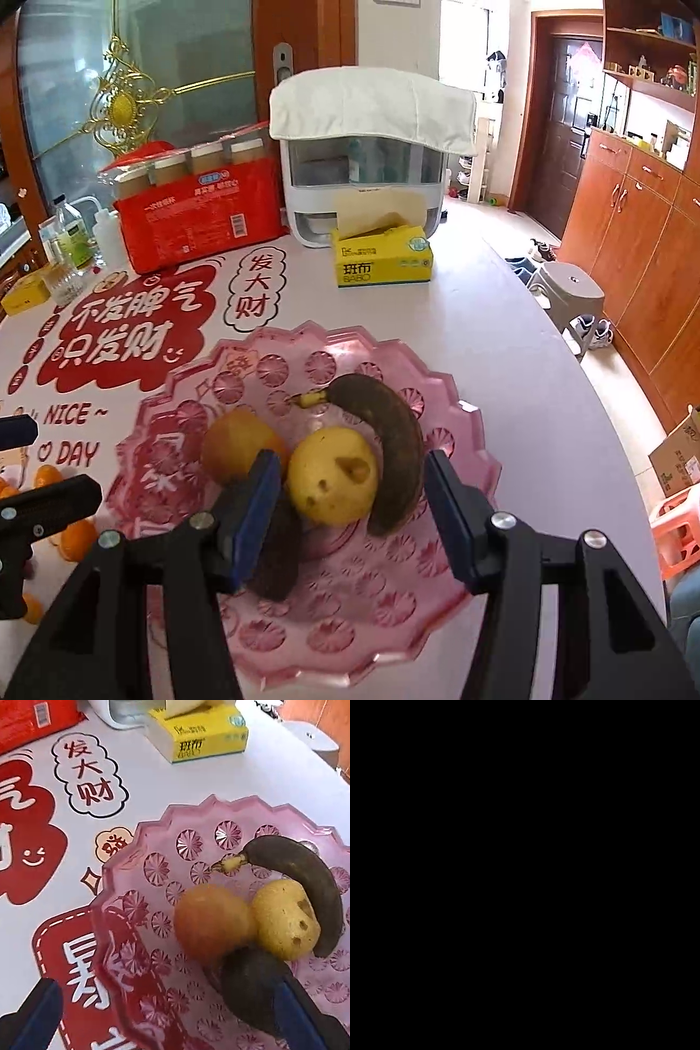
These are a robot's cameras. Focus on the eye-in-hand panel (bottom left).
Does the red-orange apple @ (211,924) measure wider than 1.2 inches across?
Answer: yes
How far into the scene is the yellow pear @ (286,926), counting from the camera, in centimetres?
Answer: 24.0
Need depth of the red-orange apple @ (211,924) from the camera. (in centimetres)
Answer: 23.0
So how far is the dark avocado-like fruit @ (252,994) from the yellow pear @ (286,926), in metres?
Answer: 0.061
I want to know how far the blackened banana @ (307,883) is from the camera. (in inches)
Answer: 10.9
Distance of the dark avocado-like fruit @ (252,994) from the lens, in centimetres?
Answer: 21.9
